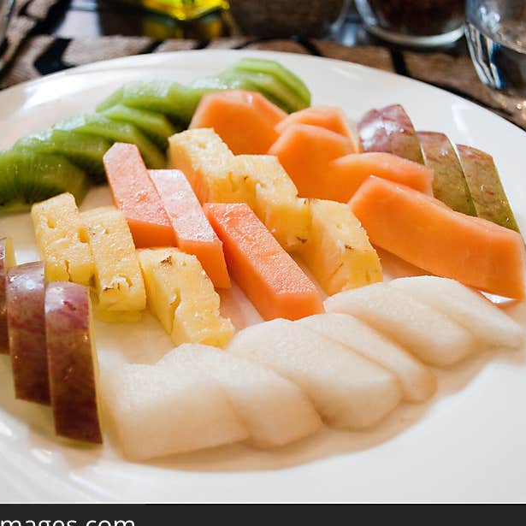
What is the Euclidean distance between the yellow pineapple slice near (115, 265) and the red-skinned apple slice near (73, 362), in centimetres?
The distance is about 6.2 centimetres.
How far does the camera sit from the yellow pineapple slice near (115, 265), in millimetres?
Roughly 371 millimetres from the viewpoint.
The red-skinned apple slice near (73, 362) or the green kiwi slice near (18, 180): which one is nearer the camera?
the red-skinned apple slice
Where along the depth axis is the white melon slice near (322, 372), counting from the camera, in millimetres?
326 millimetres or so.
